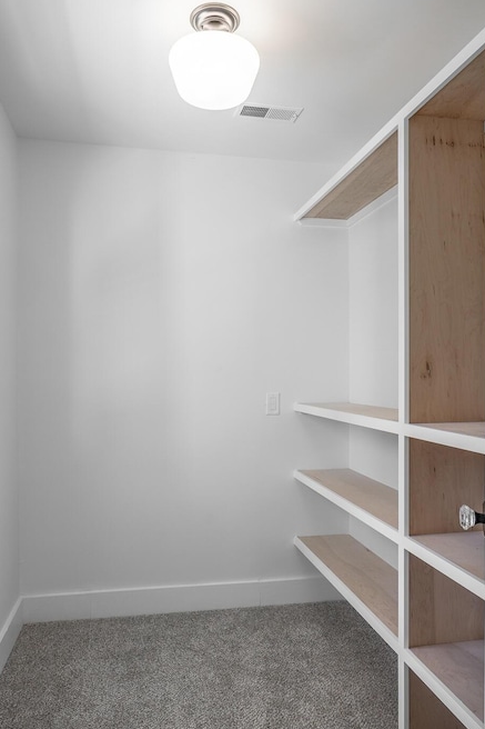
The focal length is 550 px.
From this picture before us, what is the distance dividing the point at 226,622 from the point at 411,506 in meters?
1.42

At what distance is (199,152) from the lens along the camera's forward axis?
9.61 feet

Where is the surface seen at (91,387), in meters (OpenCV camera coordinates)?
(-0.78, 0.12, 2.79)

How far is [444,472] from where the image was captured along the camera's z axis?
5.82 ft

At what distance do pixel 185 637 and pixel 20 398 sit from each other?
55.5 inches

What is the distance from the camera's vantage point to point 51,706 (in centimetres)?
197

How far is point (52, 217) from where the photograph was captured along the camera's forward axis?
2.76 meters

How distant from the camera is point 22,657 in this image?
2.33m

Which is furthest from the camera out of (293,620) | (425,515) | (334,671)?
(293,620)

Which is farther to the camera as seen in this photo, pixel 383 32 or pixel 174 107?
pixel 174 107

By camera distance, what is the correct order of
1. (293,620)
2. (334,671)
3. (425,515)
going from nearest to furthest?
(425,515)
(334,671)
(293,620)

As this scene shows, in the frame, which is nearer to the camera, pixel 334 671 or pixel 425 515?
pixel 425 515

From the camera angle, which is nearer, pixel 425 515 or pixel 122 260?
pixel 425 515

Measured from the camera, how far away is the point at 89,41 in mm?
1956

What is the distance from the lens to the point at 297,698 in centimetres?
205

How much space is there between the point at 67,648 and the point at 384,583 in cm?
144

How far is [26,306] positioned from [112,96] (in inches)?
42.1

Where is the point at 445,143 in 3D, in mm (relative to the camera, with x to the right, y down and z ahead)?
(639, -693, 1781)

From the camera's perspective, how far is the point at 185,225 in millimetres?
2914

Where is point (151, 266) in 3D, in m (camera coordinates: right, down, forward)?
(-0.48, -0.51, 2.87)

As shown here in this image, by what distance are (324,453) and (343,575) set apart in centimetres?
80

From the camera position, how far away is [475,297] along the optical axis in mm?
1796

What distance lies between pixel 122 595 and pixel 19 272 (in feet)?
5.64
